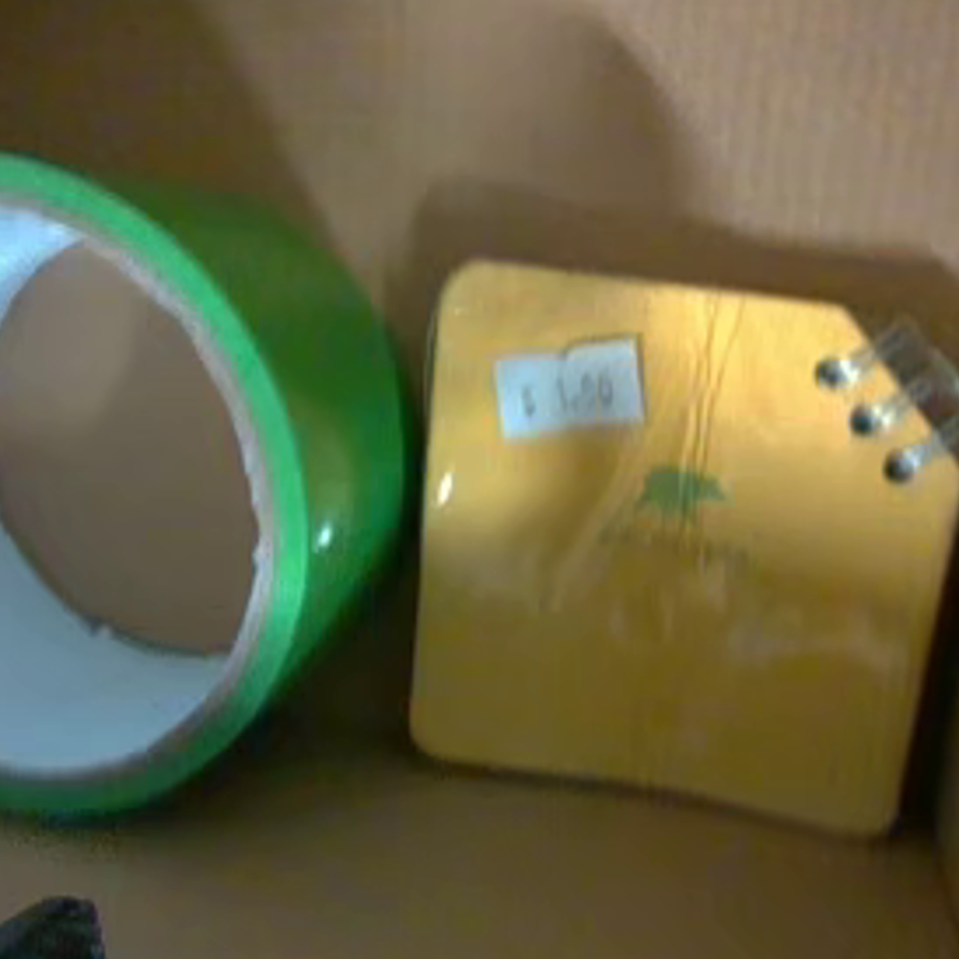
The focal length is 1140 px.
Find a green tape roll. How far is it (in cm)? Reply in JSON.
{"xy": [40, 715], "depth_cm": 17.6}
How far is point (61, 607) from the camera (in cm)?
20.9
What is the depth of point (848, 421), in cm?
16.7
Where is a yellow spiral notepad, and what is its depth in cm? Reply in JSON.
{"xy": [691, 470], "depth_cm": 17.2}
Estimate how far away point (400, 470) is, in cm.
17.7
